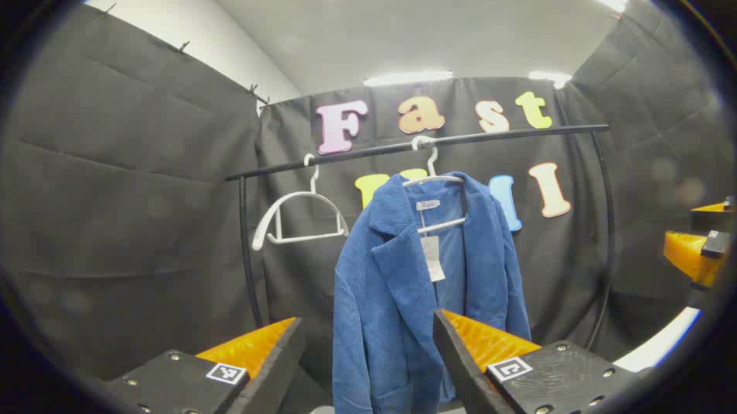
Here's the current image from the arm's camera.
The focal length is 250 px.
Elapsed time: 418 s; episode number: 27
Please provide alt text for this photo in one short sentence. A blue jacket and an empty white hanger hang from a black rail before a dark backdrop with colourful letters.
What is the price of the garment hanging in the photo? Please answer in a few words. The price cannot be determined.
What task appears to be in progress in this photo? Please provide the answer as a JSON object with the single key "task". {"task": "handling clothing on hangers at a garment rail"}
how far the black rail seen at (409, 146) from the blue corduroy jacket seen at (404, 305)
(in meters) roughly 0.4 m
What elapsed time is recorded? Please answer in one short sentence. The recorded elapsed time is 418 s.
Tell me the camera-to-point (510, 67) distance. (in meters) roughly 2.1 m
